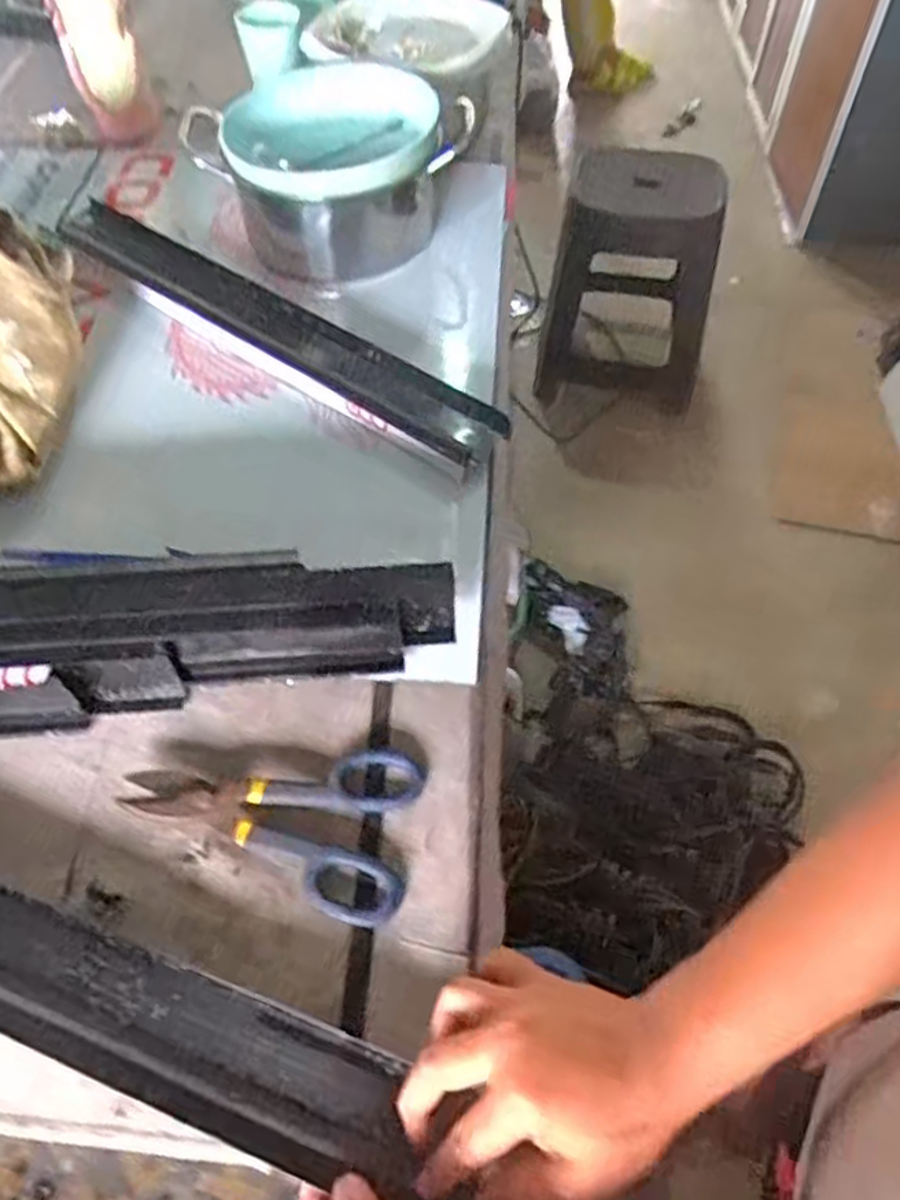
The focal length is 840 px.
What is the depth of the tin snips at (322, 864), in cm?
55.5
